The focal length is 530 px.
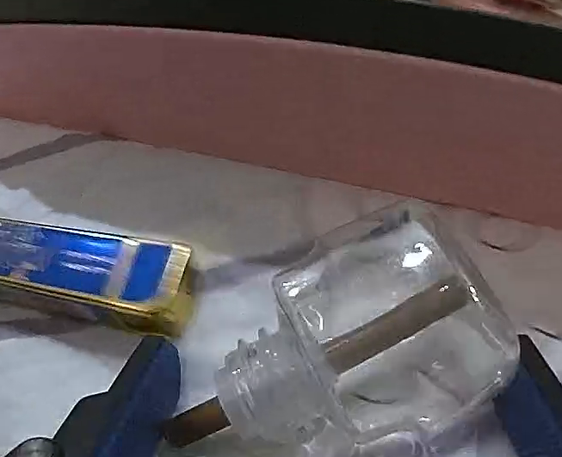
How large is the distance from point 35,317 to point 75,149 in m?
0.062

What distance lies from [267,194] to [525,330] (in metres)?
0.077

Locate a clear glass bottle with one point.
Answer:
(395, 344)

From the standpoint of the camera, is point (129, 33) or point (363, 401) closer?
point (363, 401)

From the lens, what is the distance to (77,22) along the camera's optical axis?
0.439 feet

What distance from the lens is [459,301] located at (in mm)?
99

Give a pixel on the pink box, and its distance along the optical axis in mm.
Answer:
(343, 120), 127 mm

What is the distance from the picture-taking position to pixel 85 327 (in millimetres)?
129

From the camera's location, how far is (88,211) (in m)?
0.152

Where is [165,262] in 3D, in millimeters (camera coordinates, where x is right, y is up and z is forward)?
(-27, -8, 124)

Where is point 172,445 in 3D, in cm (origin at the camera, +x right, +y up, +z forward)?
(-2.4, -4.7, 10.8)

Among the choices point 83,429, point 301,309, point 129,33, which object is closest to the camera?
point 83,429

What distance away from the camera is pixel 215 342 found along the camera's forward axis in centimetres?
12.2

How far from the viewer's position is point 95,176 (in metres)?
0.160

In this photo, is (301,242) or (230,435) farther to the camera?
(301,242)

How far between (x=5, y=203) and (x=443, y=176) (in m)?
0.136

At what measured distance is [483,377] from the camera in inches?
3.78

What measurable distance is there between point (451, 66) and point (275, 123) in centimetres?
5.0

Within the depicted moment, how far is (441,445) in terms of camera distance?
100mm
